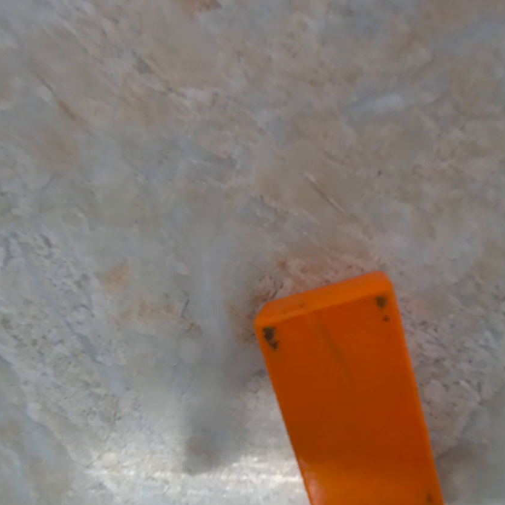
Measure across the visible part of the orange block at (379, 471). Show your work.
Physical size: about 2.9 cm
Endpoints: (308, 492), (432, 457)
Size in the image = sqrt((432 - 308)^2 + (492 - 457)^2) = 129 px
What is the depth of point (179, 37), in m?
0.084
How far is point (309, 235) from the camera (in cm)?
9.2
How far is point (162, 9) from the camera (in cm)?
8.3
